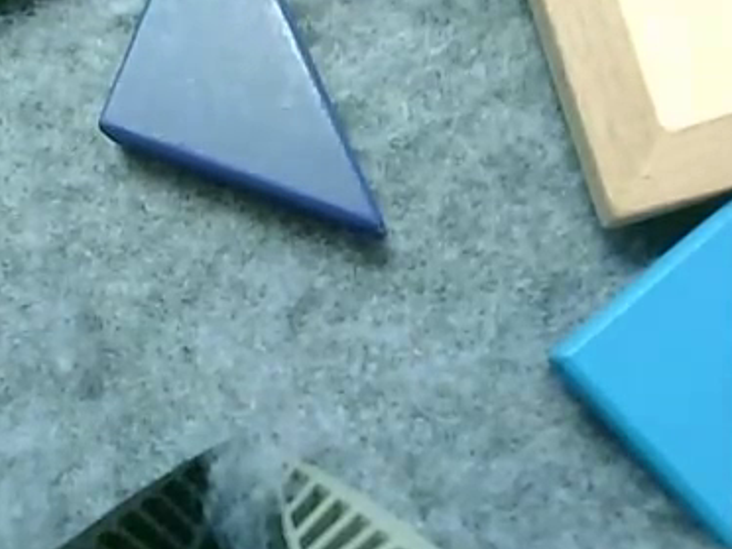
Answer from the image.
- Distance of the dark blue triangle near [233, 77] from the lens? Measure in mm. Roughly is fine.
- Roughly 132 mm.
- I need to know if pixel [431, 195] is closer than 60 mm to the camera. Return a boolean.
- False
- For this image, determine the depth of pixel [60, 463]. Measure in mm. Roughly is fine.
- Roughly 134 mm.
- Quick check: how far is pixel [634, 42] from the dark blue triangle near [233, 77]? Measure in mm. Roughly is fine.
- Roughly 56 mm.
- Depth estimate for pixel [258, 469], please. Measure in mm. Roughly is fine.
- Roughly 130 mm.
